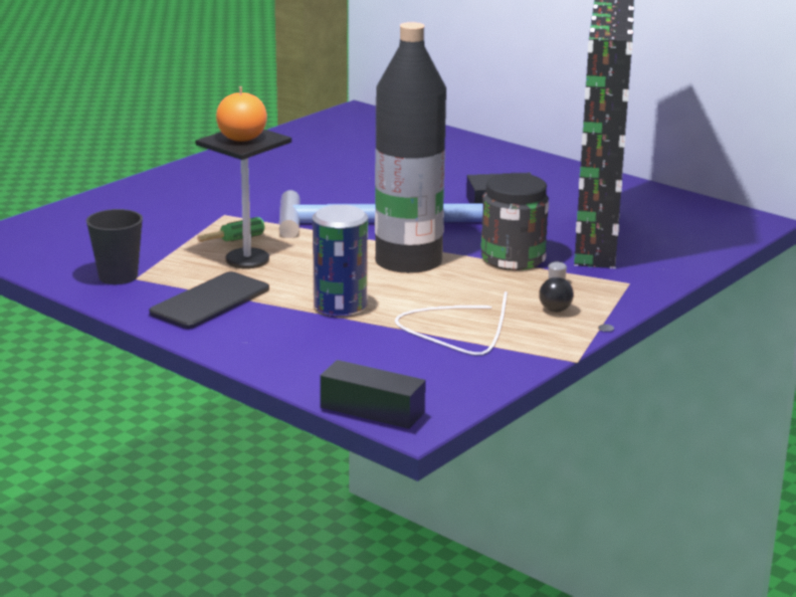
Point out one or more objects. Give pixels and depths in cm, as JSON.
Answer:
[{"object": "jar", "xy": [514, 221], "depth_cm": 196.8}, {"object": "cup", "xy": [115, 244], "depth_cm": 191.7}]

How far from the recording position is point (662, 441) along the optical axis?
2.455 meters

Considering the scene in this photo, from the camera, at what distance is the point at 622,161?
195.1 cm

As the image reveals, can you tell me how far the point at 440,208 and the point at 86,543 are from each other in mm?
1182

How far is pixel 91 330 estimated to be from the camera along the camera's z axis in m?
1.877

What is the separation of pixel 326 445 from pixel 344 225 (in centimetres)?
138.5

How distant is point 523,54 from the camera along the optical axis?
7.841ft

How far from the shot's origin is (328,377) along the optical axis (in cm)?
164.7

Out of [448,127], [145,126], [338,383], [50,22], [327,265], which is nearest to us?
[338,383]

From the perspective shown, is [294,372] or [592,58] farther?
[592,58]

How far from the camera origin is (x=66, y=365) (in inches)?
135.83

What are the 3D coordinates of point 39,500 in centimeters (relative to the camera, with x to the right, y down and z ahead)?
(-67.8, 38.3, 294.6)

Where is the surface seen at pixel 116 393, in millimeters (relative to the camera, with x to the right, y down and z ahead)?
(-602, 203, 3336)

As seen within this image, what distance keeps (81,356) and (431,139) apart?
5.800ft

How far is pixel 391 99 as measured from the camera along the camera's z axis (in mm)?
1901

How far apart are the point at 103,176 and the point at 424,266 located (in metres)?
2.713

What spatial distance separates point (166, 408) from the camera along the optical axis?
10.757 feet

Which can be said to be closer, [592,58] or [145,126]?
[592,58]
